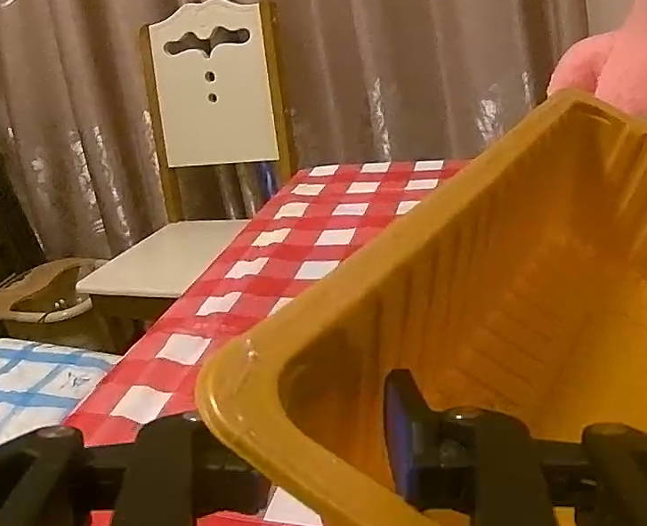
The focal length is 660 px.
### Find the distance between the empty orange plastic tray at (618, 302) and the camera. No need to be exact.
About 28 centimeters.

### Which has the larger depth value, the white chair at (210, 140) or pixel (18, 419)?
The white chair at (210, 140).

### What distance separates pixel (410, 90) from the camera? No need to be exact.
About 148 centimeters.

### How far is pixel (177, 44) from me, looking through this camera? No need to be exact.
About 151 centimeters.

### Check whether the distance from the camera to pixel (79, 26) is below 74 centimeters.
Nope.

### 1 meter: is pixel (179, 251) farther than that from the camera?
Yep.

